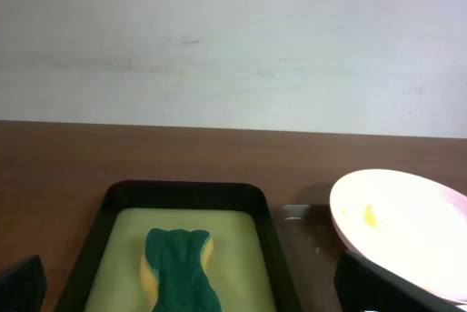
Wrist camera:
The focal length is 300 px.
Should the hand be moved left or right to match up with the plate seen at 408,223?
Right.
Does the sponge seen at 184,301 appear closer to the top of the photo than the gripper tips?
No.
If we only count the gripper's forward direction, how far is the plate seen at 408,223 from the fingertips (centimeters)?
22.5 cm.
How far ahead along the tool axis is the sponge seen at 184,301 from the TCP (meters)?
0.095 m.
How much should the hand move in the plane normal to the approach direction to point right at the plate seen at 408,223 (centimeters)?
Right 27.0 cm and down 15.4 cm.
